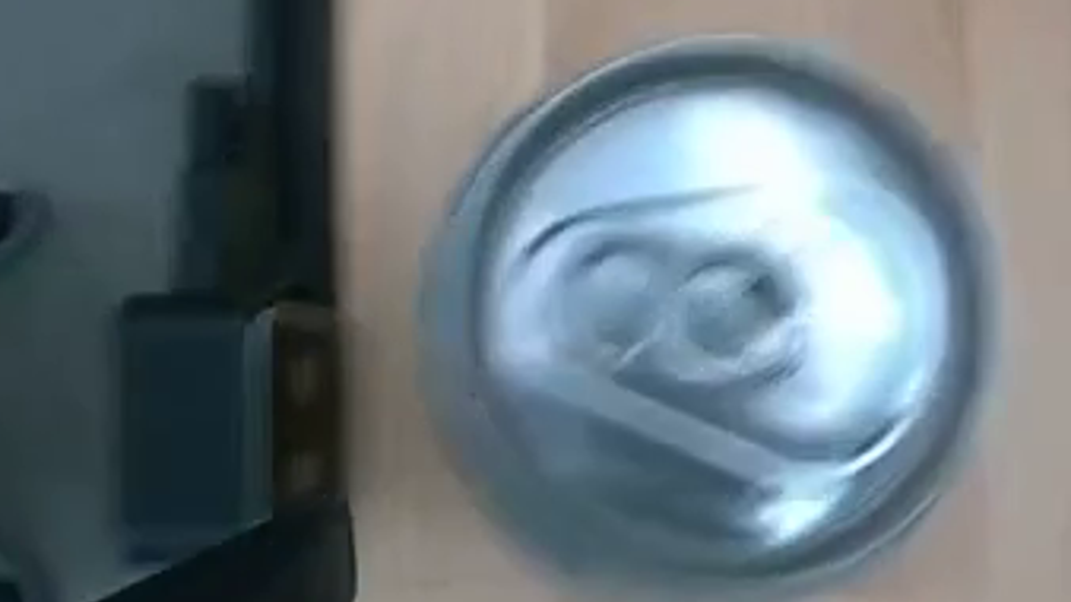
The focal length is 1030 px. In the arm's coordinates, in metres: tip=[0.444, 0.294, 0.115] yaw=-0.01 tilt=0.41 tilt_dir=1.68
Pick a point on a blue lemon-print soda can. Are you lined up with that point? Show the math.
Blue lemon-print soda can: pixel (705, 305)
Going straight down, the gripper lands at: (736, 533)
Offset right in the image ~ -0.003 m
Offset up in the image ~ 0.024 m
Image right, in the arm's axes = (cos(yaw), sin(yaw)) = (cos(-0.01), sin(-0.01)) = (1.000, -0.010)
Image up, in the arm's axes = (-sin(yaw), cos(yaw)) = (0.010, 1.000)
Move = offset right * image right + offset up * image up = -0.003 * (1.000, -0.010) + 0.024 * (0.010, 1.000) = (-0.003, 0.024) m
Target = tip + move = (0.444, 0.294) + (-0.003, 0.024) = (0.441, 0.318) m
Length of the move = sqrt((-0.003)**2 + 0.024**2) = 0.024 m
Lined up (within 0.02 m)? 0.024 >= 0.02, so no
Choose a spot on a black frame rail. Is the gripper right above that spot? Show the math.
Black frame rail: pixel (289, 163)
Going straight down, the gripper lands at: (736, 533)
Offset right in the image ~ -0.088 m
Offset up in the image ~ 0.064 m
Image right, in the arm's axes = (cos(yaw), sin(yaw)) = (cos(-0.01), sin(-0.01)) = (1.000, -0.010)
Image up, in the arm's axes = (-sin(yaw), cos(yaw)) = (0.010, 1.000)
Move = offset right * image right + offset up * image up = -0.088 * (1.000, -0.010) + 0.064 * (0.010, 1.000) = (-0.087, 0.065) m
Target = tip + move = (0.444, 0.294) + (-0.087, 0.065) = (0.357, 0.359) m
Length of the move = sqrt((-0.087)**2 + 0.065**2) = 0.109 m
Lined up (within 0.02 m)? 0.109 >= 0.02, so no
